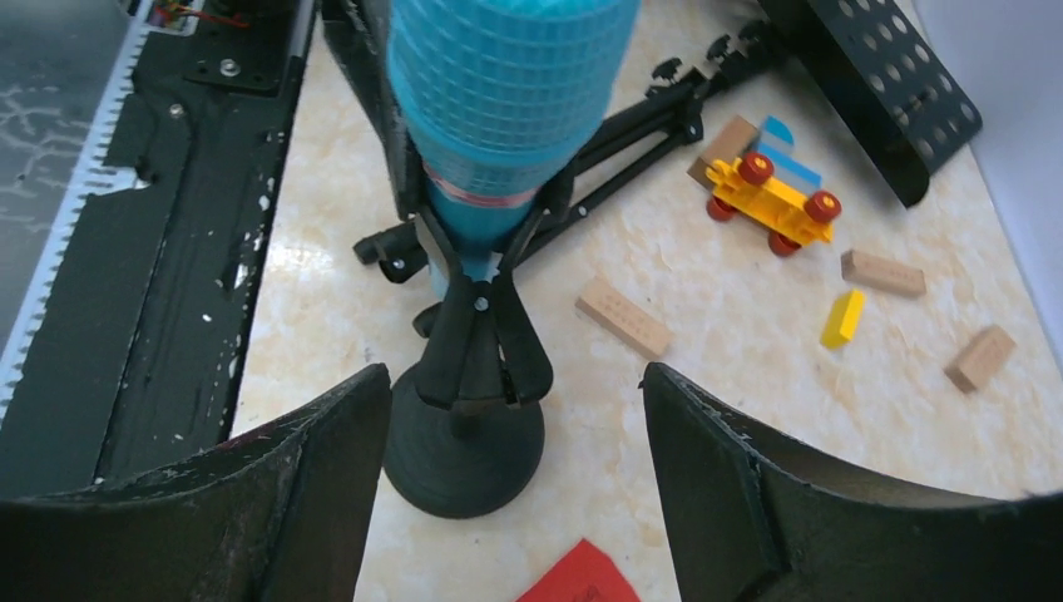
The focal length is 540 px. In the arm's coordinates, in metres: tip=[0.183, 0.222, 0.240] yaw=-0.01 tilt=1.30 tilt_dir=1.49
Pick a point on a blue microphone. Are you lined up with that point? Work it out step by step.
Blue microphone: pixel (503, 65)
Where the gripper would land if it went straight down: (508, 391)
Offset right in the picture ~ -0.021 m
Offset up in the picture ~ 0.024 m
Picture right, in the arm's axes = (cos(yaw), sin(yaw)) = (cos(-0.01), sin(-0.01)) = (1.000, -0.010)
Picture up, in the arm's axes = (-sin(yaw), cos(yaw)) = (0.010, 1.000)
Move = offset right * picture right + offset up * picture up = -0.021 * (1.000, -0.010) + 0.024 * (0.010, 1.000) = (-0.021, 0.024) m
New position = tip + move = (0.183, 0.222) + (-0.021, 0.024) = (0.162, 0.246) m
Length of the move = sqrt((-0.021)**2 + 0.024**2) = 0.032 m
Lined up (within 0.02 m)? 0.032 >= 0.02, so no
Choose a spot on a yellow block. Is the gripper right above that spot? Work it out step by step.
Yellow block: pixel (839, 331)
Where the gripper would land if it went straight down: (508, 391)
Offset right in the picture ~ 0.313 m
Offset up in the picture ~ 0.117 m
Picture right, in the arm's axes = (cos(yaw), sin(yaw)) = (cos(-0.01), sin(-0.01)) = (1.000, -0.010)
Picture up, in the arm's axes = (-sin(yaw), cos(yaw)) = (0.010, 1.000)
Move = offset right * picture right + offset up * picture up = 0.313 * (1.000, -0.010) + 0.117 * (0.010, 1.000) = (0.314, 0.114) m
New position = tip + move = (0.183, 0.222) + (0.314, 0.114) = (0.497, 0.336) m
Length of the move = sqrt(0.314**2 + 0.114**2) = 0.334 m
Lined up (within 0.02 m)? 0.334 >= 0.02, so no
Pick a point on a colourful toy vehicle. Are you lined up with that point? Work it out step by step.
Colourful toy vehicle: pixel (765, 188)
Where the gripper would land if it went straight down: (508, 391)
Offset right in the picture ~ 0.247 m
Offset up in the picture ~ 0.228 m
Picture right, in the arm's axes = (cos(yaw), sin(yaw)) = (cos(-0.01), sin(-0.01)) = (1.000, -0.010)
Picture up, in the arm's axes = (-sin(yaw), cos(yaw)) = (0.010, 1.000)
Move = offset right * picture right + offset up * picture up = 0.247 * (1.000, -0.010) + 0.228 * (0.010, 1.000) = (0.249, 0.226) m
New position = tip + move = (0.183, 0.222) + (0.249, 0.226) = (0.432, 0.448) m
Length of the move = sqrt(0.249**2 + 0.226**2) = 0.336 m
Lined up (within 0.02 m)? 0.336 >= 0.02, so no
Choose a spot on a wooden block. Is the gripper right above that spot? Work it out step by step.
Wooden block: pixel (603, 304)
Where the gripper would land if it went straight down: (508, 391)
Offset right in the picture ~ 0.113 m
Offset up in the picture ~ 0.126 m
Picture right, in the arm's axes = (cos(yaw), sin(yaw)) = (cos(-0.01), sin(-0.01)) = (1.000, -0.010)
Picture up, in the arm's axes = (-sin(yaw), cos(yaw)) = (0.010, 1.000)
Move = offset right * picture right + offset up * picture up = 0.113 * (1.000, -0.010) + 0.126 * (0.010, 1.000) = (0.114, 0.125) m
New position = tip + move = (0.183, 0.222) + (0.114, 0.125) = (0.297, 0.347) m
Length of the move = sqrt(0.114**2 + 0.125**2) = 0.169 m
Lined up (within 0.02 m)? 0.169 >= 0.02, so no
